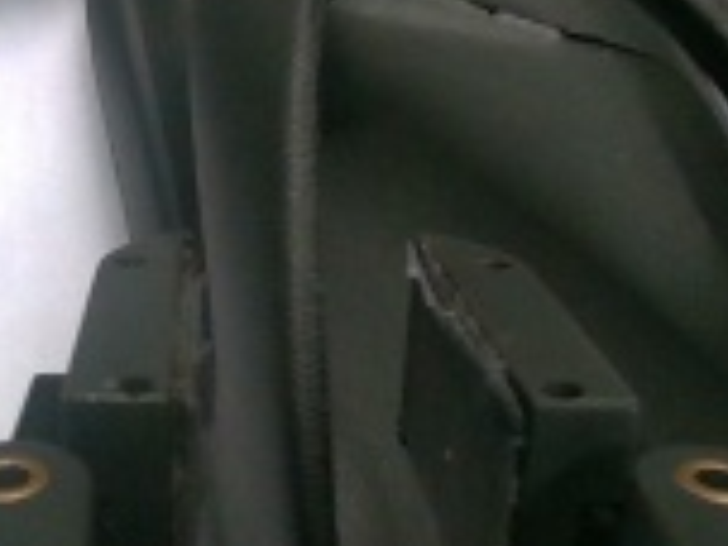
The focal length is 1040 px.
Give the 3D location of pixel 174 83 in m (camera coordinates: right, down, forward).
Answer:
(-0.033, -0.033, 0.180)

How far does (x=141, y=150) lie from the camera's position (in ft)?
0.573

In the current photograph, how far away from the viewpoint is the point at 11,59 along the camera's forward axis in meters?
0.204

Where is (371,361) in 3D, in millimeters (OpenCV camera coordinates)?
(1, 15, 173)

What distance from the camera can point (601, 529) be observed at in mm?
84

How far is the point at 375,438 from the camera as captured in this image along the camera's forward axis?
16.4 cm

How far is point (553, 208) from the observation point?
20.3 cm

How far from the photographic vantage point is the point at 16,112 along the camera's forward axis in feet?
0.642

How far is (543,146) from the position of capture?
0.207 metres

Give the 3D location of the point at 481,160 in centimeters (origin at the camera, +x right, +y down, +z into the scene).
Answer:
(2.2, -2.1, 20.4)

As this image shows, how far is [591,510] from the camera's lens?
0.277 feet

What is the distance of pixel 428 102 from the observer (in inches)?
8.12
